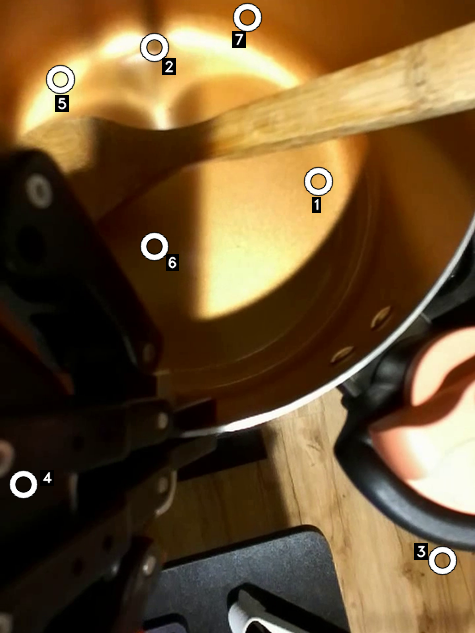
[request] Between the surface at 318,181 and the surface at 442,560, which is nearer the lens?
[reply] The surface at 318,181.
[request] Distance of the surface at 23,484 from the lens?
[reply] 7.3 cm.
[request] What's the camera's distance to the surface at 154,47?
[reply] 22.0 cm.
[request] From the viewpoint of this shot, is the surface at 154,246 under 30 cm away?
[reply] Yes.
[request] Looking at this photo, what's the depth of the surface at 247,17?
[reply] 21.4 cm.
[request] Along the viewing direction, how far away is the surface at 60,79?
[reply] 21.7 cm.
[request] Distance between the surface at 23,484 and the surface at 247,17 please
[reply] 21.2 cm.
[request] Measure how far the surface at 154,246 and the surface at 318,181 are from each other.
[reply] 7.6 cm.
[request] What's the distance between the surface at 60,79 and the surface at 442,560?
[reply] 139.7 cm.
